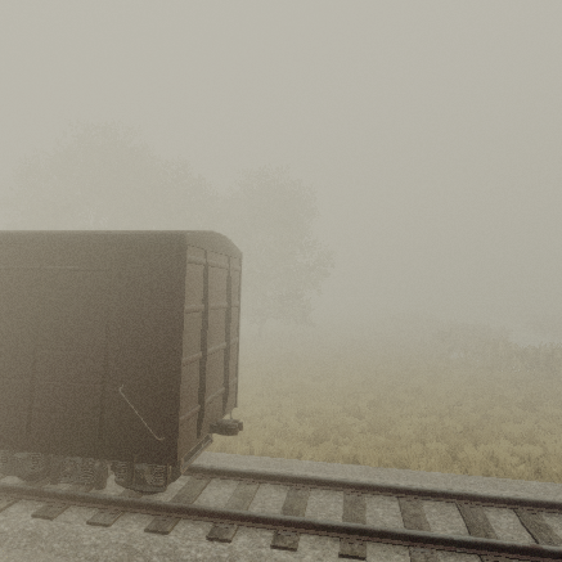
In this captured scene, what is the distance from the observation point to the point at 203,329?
25.4 feet

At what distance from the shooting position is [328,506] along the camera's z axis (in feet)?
26.2

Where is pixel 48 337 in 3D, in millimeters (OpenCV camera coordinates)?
(-3993, 937, 7240)

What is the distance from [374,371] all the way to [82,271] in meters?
17.5

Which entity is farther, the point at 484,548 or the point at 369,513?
the point at 369,513

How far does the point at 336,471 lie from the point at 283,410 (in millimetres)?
5343

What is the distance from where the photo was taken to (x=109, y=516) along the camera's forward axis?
293 inches

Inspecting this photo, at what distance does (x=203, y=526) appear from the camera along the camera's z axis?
23.8 feet

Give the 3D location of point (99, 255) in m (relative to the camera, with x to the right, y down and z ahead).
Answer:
(-3.12, -0.47, 7.11)

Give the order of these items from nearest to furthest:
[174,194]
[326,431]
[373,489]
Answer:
[373,489] → [326,431] → [174,194]

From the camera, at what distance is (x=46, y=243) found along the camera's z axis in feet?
23.8

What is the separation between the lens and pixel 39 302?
7246 millimetres

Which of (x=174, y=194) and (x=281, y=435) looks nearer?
(x=281, y=435)

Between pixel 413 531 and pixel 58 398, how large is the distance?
6117mm

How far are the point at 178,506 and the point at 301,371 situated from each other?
14.4 metres

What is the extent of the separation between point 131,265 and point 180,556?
4493 millimetres

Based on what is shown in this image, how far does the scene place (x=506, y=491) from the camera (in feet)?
28.7

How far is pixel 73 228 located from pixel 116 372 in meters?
25.0

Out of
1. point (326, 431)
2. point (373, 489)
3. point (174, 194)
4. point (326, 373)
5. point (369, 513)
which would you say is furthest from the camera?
point (174, 194)

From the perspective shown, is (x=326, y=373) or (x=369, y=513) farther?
(x=326, y=373)

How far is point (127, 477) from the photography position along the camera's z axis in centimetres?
749

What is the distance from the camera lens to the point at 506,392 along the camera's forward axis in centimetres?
1791

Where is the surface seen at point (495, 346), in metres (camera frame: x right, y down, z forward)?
(12.63, 3.75, 24.54)
